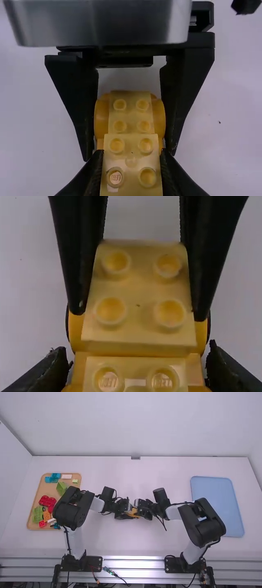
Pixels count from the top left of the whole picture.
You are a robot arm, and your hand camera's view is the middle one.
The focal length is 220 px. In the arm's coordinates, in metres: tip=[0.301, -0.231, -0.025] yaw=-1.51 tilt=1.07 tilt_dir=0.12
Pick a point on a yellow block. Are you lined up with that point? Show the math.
Yellow block: pixel (140, 293)
Going straight down, the gripper lands at: (133, 360)
Gap right in the picture ≈ 0.006 m
Gap up in the picture ≈ 0.011 m
Picture right, in the arm's axes = (cos(yaw), sin(yaw)) = (cos(-1.51), sin(-1.51)) = (0.061, -0.998)
Picture up, in the arm's axes = (-sin(yaw), cos(yaw)) = (0.998, 0.061)
Move = gap right * picture right + gap up * picture up = 0.006 * (0.061, -0.998) + 0.011 * (0.998, 0.061) = (0.011, -0.005) m
Goal = tip + move = (0.301, -0.231) + (0.011, -0.005) = (0.312, -0.236) m
Length of the move = sqrt(0.011^2 + (-0.005)^2) = 0.012 m
Lined up (within 0.02 m)? 0.012 < 0.02, so yes
